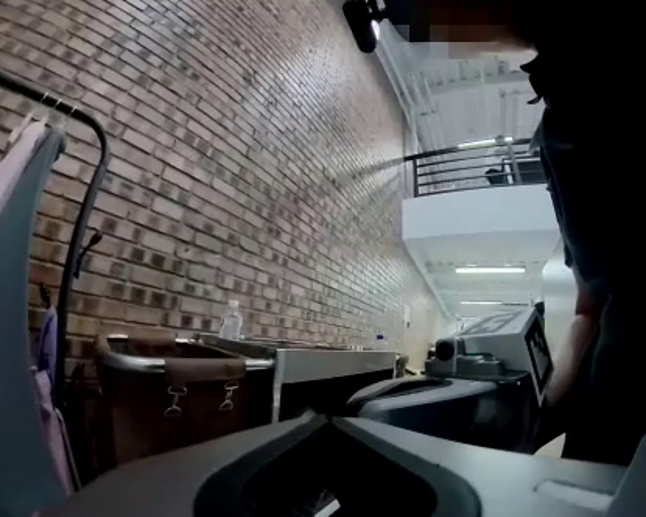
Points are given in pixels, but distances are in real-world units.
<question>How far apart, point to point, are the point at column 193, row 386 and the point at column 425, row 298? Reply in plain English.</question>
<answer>Measured in 3D, the distance from the point at column 193, row 386 to the point at column 425, row 298 is 4505 millimetres.</answer>
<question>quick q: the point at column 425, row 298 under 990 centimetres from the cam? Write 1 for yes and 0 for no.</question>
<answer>1</answer>
